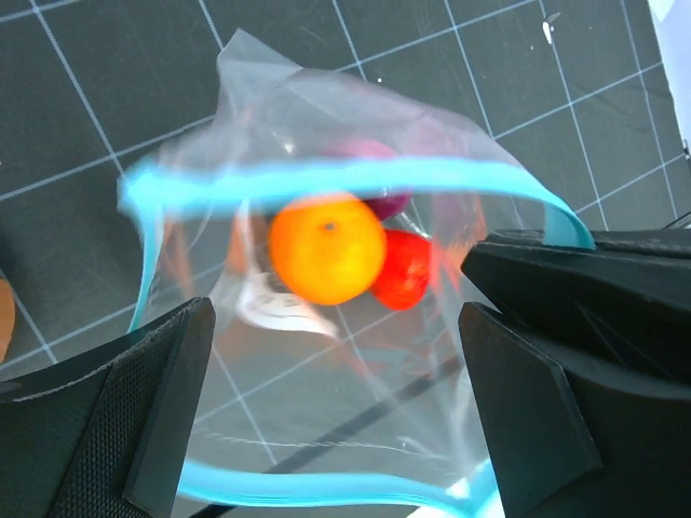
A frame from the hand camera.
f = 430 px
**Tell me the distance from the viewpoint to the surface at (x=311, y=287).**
29.3 cm.

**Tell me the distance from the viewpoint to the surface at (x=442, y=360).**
40.9 cm.

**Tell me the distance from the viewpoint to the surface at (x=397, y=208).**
36.2 cm.

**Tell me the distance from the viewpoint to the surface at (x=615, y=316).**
9.4 cm.

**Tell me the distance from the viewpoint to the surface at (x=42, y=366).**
31.2 cm.

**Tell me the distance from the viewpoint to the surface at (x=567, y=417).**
8.1 cm.

